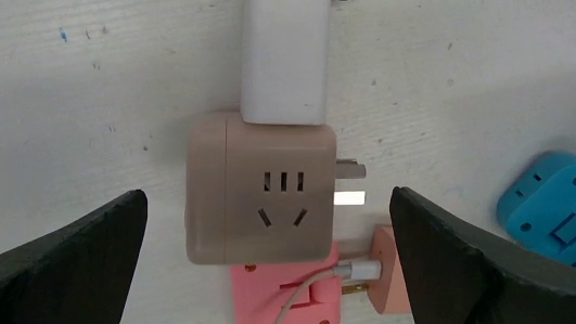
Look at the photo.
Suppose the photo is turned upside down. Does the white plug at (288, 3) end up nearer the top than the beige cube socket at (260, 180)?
No

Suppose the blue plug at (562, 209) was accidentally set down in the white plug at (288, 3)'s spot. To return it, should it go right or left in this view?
Right

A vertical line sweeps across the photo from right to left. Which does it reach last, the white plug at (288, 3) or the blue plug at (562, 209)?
The white plug

